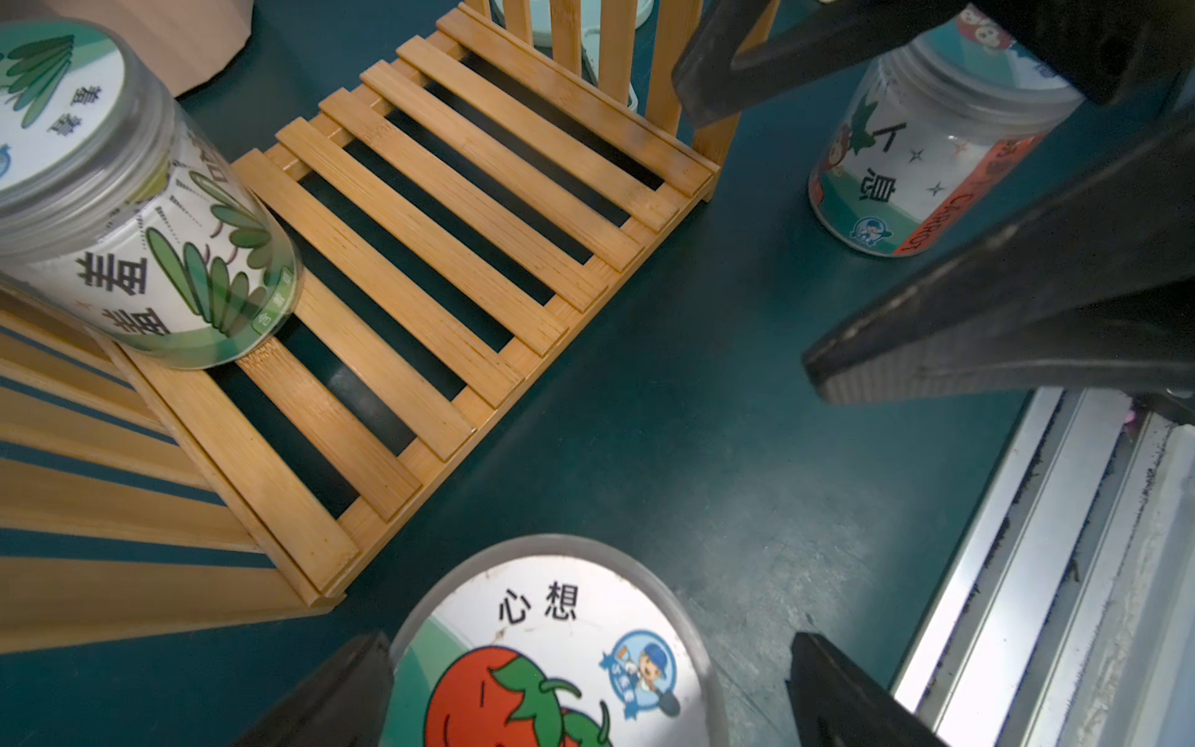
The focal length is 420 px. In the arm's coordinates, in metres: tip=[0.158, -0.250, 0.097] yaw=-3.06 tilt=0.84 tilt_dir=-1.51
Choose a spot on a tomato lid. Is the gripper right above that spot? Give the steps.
Tomato lid: at (550, 652)
Where the gripper would land: (589, 644)
Error right in the picture ≈ -0.009 m
Error up in the picture ≈ -0.001 m
Picture right, in the arm's axes = (cos(yaw), sin(yaw)) = (cos(-3.06), sin(-3.06)) = (-0.997, -0.082)
Picture up, in the arm's axes = (-sin(yaw), cos(yaw)) = (0.082, -0.997)
Move = error right * picture right + error up * picture up = -0.009 * (-0.997, -0.082) + (-0.001) * (0.082, -0.997) = (0.009, 0.002) m
New position = tip + move = (0.158, -0.250) + (0.009, 0.002) = (0.167, -0.248) m
Length of the move = sqrt(0.009^2 + 0.002^2) = 0.009 m
Lined up (within 0.02 m)? 0.009 < 0.02, so yes
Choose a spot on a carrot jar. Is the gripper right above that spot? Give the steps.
Carrot jar: at (918, 154)
Where the gripper would land: (589, 644)
Error right in the picture ≈ 0.145 m
Error up in the picture ≈ 0.173 m
Picture right, in the arm's axes = (cos(yaw), sin(yaw)) = (cos(-3.06), sin(-3.06)) = (-0.997, -0.082)
Picture up, in the arm's axes = (-sin(yaw), cos(yaw)) = (0.082, -0.997)
Move = error right * picture right + error up * picture up = 0.145 * (-0.997, -0.082) + 0.173 * (0.082, -0.997) = (-0.130, -0.184) m
New position = tip + move = (0.158, -0.250) + (-0.130, -0.184) = (0.028, -0.434) m
Length of the move = sqrt((-0.130)^2 + (-0.184)^2) = 0.225 m
Lined up (within 0.02 m)? 0.225 >= 0.02, so no
